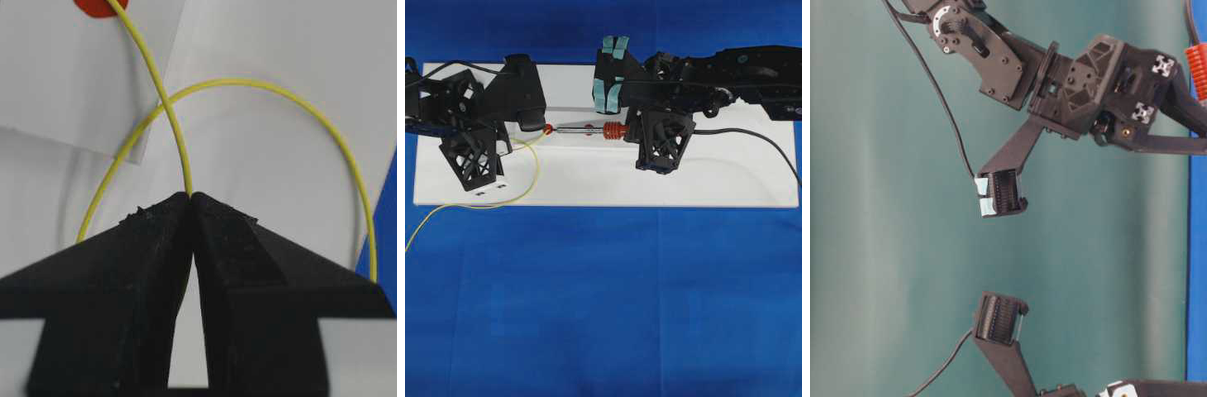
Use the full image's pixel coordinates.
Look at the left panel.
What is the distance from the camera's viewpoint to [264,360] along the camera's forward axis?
0.067 meters

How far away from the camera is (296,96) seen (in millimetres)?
199

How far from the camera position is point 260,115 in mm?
205

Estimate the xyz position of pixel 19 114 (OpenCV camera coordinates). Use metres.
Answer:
(-0.056, -0.026, 0.183)

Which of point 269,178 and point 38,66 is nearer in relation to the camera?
point 38,66

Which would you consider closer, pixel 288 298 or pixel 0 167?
pixel 288 298

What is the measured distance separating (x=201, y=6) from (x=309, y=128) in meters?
0.056

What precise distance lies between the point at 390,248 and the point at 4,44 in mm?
160

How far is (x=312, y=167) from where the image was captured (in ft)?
0.695

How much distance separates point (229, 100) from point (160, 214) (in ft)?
0.274

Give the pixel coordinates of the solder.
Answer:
[160,83]

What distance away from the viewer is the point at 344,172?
0.214 meters

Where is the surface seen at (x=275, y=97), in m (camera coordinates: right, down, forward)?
(0.027, -0.035, 0.204)

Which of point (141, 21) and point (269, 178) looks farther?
point (269, 178)

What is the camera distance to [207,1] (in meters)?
0.195

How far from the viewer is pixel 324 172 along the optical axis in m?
0.213

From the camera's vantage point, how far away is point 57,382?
63mm
